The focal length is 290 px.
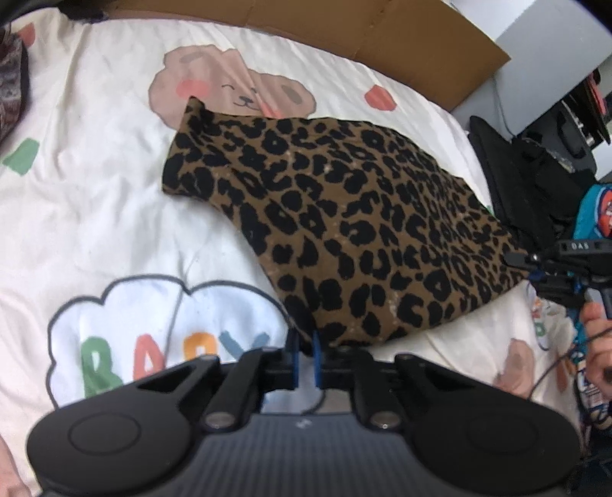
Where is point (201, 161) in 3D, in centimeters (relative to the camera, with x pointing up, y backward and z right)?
(8.0, -17.8, -7.7)

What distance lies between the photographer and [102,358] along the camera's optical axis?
5.08 inches

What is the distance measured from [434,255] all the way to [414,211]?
4.2 centimetres

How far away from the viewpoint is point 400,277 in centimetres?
20.0

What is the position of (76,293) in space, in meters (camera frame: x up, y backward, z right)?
(-0.012, -0.134, -0.150)

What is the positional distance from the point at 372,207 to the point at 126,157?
0.204m

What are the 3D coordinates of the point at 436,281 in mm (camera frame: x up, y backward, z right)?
(-5, -211, 102)

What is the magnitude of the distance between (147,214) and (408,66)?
1.657ft

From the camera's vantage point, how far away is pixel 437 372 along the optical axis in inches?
3.20

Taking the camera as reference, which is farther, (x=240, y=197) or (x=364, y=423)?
(x=240, y=197)

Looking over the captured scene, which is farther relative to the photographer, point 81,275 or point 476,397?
point 81,275

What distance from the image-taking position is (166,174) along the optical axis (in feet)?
0.582

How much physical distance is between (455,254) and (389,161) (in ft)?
0.357

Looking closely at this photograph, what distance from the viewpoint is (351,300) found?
0.592ft

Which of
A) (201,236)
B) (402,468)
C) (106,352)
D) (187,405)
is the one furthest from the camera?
(201,236)

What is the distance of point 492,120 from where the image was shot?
0.463 meters

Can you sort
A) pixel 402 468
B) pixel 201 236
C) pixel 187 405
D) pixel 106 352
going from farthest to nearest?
1. pixel 201 236
2. pixel 106 352
3. pixel 187 405
4. pixel 402 468

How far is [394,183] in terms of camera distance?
223mm

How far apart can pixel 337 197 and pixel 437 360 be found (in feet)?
0.538

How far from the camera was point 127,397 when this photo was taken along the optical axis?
0.061 metres

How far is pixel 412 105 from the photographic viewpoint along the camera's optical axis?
39.3 cm

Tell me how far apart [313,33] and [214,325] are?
0.505 meters

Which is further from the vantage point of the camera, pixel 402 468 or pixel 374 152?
pixel 374 152
